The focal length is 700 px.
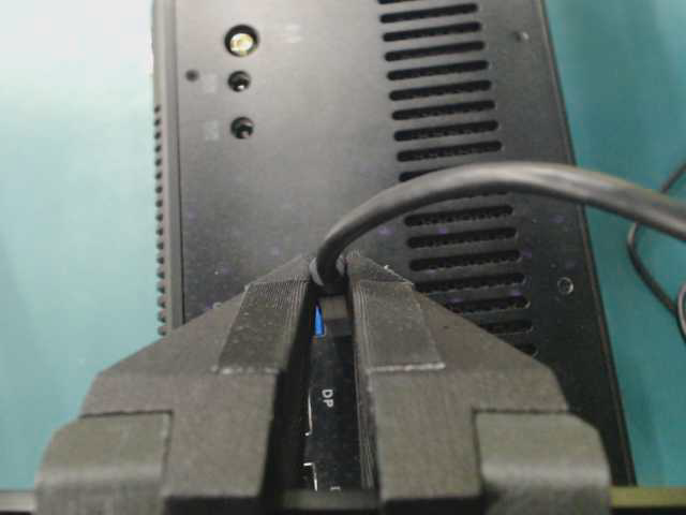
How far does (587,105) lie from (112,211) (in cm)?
27.4

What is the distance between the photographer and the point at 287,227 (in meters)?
0.196

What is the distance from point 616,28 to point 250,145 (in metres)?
0.288

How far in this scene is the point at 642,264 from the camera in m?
0.368

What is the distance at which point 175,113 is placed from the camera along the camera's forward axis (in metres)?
0.206

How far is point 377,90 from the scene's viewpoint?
20.4 centimetres

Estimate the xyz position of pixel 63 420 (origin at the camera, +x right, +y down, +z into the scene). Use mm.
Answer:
(-146, 80, 369)

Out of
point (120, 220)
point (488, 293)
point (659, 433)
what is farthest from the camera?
point (120, 220)

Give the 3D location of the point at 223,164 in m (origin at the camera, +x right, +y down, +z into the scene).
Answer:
(-0.033, -0.030, 0.201)

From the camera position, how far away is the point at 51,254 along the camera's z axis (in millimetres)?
387

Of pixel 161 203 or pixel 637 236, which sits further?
pixel 637 236

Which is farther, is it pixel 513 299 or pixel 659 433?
pixel 659 433

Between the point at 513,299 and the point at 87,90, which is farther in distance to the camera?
the point at 87,90

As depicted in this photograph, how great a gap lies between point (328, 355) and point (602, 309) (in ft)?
0.244

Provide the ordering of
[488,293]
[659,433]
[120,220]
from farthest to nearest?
[120,220]
[659,433]
[488,293]

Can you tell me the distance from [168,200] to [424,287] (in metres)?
0.077

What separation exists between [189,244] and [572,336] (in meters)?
0.108

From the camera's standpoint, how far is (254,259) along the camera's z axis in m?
0.195

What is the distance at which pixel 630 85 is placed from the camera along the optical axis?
39.3 cm

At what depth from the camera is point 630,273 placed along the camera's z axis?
0.373m

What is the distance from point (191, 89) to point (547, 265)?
0.376 feet

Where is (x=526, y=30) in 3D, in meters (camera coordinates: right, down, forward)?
(0.055, -0.070, 0.205)

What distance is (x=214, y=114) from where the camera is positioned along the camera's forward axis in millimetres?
205
